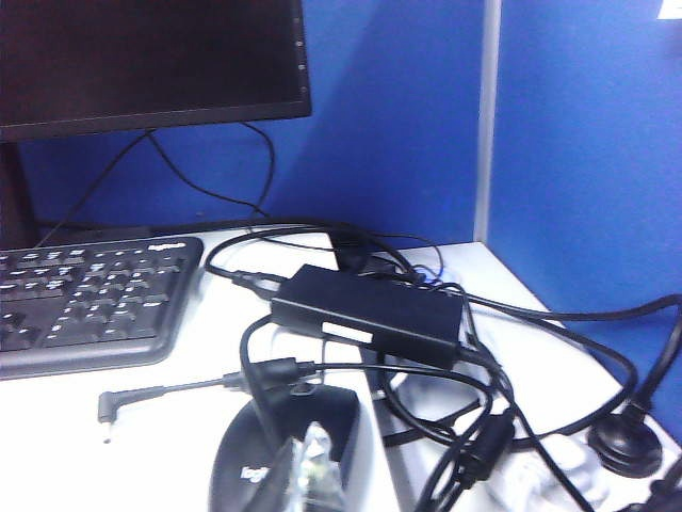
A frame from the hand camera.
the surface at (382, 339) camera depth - 13 inches
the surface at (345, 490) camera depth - 9 inches
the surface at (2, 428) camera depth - 11 inches
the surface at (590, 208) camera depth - 16 inches
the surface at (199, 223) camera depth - 23 inches
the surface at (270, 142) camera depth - 22 inches
